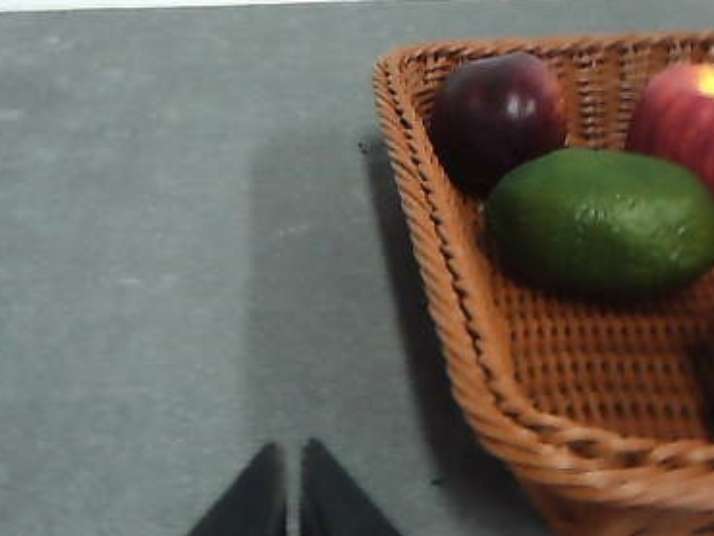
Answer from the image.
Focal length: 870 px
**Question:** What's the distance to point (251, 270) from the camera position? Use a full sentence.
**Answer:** Relative to the camera, point (251, 270) sits at a depth of 37.7 centimetres.

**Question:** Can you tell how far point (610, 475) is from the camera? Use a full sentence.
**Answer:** The depth of point (610, 475) is 21.9 centimetres.

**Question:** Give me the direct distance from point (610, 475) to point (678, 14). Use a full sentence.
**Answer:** From point (610, 475) to point (678, 14) it is 54.6 centimetres.

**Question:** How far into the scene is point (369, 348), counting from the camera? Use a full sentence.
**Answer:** Point (369, 348) is at a depth of 33.5 centimetres.

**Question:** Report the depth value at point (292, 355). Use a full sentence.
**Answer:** Point (292, 355) has a depth from the camera of 33.0 centimetres.

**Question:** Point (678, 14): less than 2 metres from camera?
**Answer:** Yes

